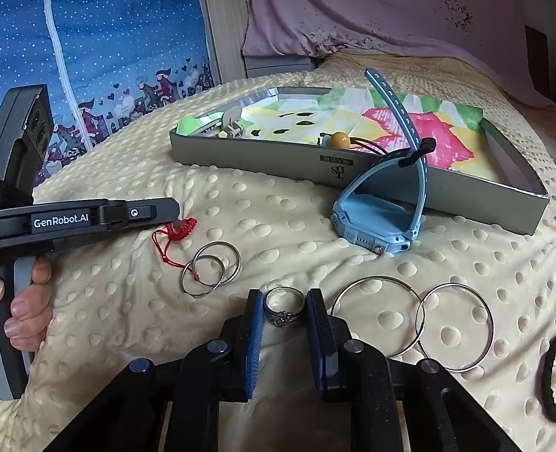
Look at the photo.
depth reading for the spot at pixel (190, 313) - 12 centimetres
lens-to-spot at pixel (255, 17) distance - 116 centimetres
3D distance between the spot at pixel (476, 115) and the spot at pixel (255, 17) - 148 centimetres
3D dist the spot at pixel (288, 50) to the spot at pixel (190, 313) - 142 centimetres
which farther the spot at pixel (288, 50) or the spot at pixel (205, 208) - The spot at pixel (288, 50)
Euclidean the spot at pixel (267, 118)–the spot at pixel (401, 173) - 25 centimetres
